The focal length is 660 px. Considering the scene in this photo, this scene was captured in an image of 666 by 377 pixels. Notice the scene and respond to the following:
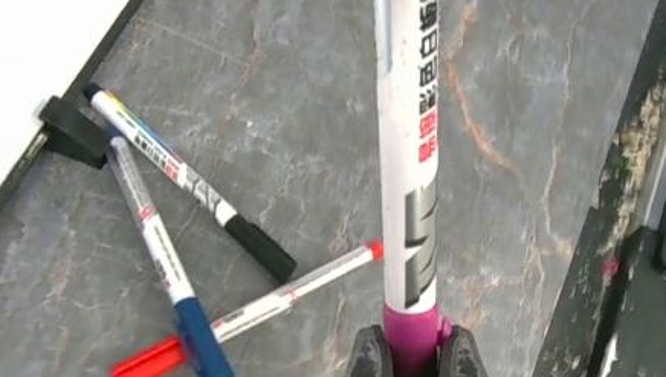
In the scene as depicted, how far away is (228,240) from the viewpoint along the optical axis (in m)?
0.340

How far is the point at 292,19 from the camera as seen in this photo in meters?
0.407

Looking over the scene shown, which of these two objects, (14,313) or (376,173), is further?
(376,173)

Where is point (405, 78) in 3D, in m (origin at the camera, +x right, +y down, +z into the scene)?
(0.012, -0.018, 0.109)

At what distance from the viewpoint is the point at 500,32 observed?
1.404 feet

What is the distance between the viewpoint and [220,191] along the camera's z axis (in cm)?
35.2

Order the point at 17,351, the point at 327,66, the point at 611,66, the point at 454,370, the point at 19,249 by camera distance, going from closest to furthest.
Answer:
the point at 454,370 → the point at 17,351 → the point at 19,249 → the point at 327,66 → the point at 611,66

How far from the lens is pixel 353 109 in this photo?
385 millimetres

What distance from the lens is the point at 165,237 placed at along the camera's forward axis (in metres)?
0.321

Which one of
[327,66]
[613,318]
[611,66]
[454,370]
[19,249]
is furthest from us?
[611,66]

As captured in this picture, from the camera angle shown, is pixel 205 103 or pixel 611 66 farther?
pixel 611 66

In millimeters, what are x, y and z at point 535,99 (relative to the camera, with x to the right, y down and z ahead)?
(127, -55, 408)

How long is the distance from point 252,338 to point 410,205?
220 mm

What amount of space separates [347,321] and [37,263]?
14.5cm

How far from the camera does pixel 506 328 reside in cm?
33.8

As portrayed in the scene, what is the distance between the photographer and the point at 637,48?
0.443 metres

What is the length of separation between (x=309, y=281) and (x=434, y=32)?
231 mm

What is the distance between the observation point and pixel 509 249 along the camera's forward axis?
359mm

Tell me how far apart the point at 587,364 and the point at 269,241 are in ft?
0.600

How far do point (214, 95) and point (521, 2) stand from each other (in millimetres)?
213

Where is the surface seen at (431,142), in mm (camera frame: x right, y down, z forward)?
(17, -8, 115)

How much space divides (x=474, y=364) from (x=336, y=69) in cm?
29.8

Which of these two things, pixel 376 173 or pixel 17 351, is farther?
pixel 376 173
